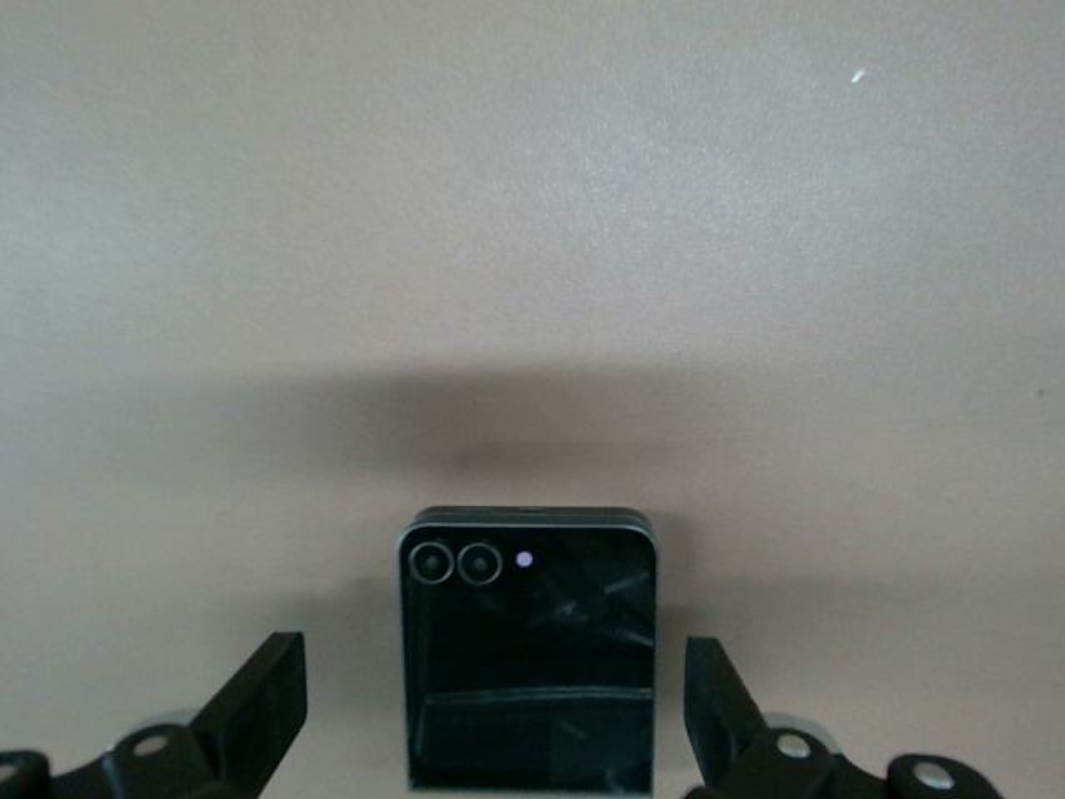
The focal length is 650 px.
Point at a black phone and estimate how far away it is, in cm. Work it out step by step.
Pixel: (530, 606)
Edge pixels: (405, 650), (654, 650)
Size in the image = 654 - 405 = 249 px
Real size ≈ 6.9 cm
Depth = focal length * real size / size in the image = 650 * 6.9 / 249 = 18.0 cm
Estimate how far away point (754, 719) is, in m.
0.115
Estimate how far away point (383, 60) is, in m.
0.168
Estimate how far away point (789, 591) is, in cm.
18.7
